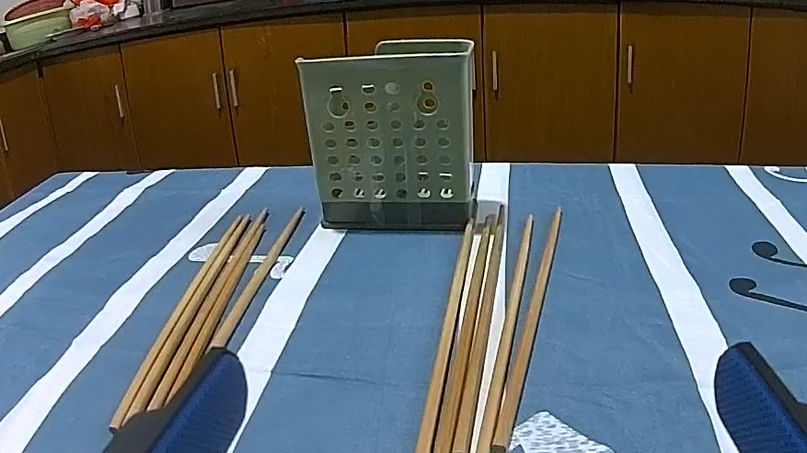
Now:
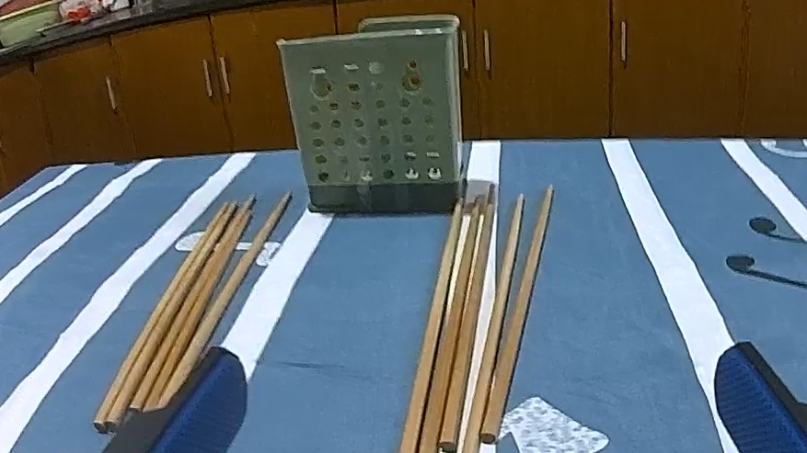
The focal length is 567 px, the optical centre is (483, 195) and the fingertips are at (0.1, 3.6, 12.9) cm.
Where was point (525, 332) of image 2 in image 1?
[535, 348]
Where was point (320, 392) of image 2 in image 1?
[330, 401]
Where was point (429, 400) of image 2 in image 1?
[441, 412]
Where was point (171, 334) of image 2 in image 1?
[186, 342]
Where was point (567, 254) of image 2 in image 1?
[571, 265]
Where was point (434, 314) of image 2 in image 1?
[446, 331]
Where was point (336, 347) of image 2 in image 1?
[348, 359]
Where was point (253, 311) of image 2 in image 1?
[267, 323]
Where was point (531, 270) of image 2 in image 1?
[540, 289]
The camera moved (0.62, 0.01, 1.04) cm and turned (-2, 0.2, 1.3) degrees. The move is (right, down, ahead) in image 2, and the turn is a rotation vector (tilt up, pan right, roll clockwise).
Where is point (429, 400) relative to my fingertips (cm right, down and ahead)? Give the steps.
Same point in image 1: (441, 412)
Lens distortion: too large to triangulate
Depth ≈ 25.9 cm
Right of the camera ≈ -2.6 cm
Down from the camera ≈ 9.8 cm
Offset = (right, down, depth) - fingertips = (-2.6, 9.8, 25.9) - (0.1, 3.6, 12.9) = (-2.7, 6.2, 13.0) cm
If I closed now, would that point be between the fingertips? no
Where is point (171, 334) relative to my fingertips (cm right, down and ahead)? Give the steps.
Same point in image 1: (186, 342)
Lens distortion: too large to triangulate
Depth ≈ 30.3 cm
Right of the camera ≈ -19.2 cm
Down from the camera ≈ 8.6 cm
Offset = (right, down, depth) - fingertips = (-19.2, 8.6, 30.3) - (0.1, 3.6, 12.9) = (-19.3, 5.0, 17.4) cm
If I closed now, would that point be between the fingertips? no
